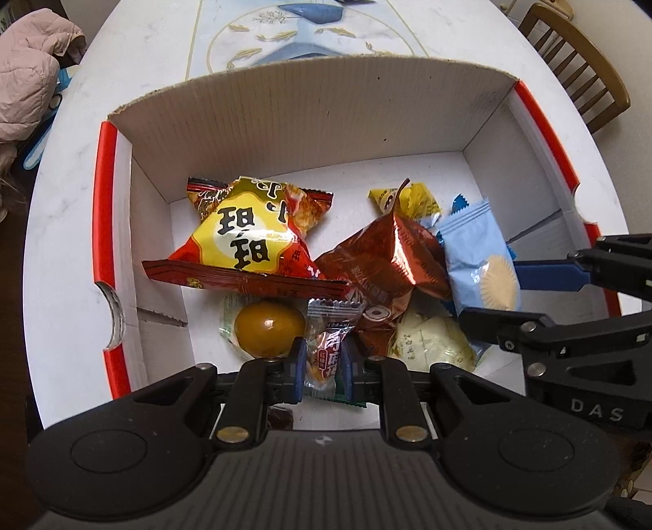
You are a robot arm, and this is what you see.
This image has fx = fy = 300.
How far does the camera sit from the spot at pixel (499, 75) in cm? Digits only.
15.9

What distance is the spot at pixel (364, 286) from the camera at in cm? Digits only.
15.7

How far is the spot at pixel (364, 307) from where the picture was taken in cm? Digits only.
15.6

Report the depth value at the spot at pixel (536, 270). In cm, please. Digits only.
15.0

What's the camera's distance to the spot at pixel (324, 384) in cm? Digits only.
14.9

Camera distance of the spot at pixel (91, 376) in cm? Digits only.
18.5

